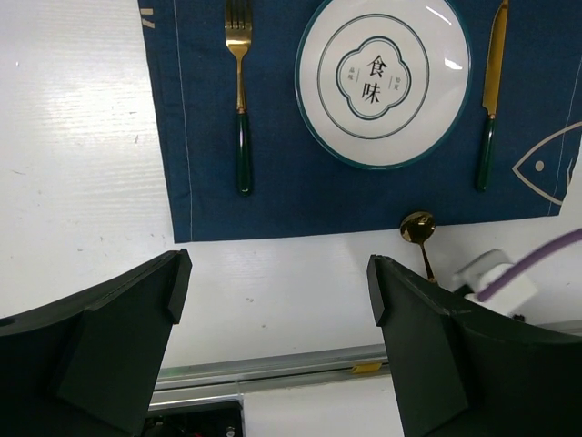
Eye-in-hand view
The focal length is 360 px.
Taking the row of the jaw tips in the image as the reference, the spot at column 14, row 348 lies below it.
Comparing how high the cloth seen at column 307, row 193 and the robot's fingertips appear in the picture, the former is higher.
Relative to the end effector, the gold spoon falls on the right.
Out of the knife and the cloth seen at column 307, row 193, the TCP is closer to the cloth.
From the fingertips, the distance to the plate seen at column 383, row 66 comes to 28.4cm.
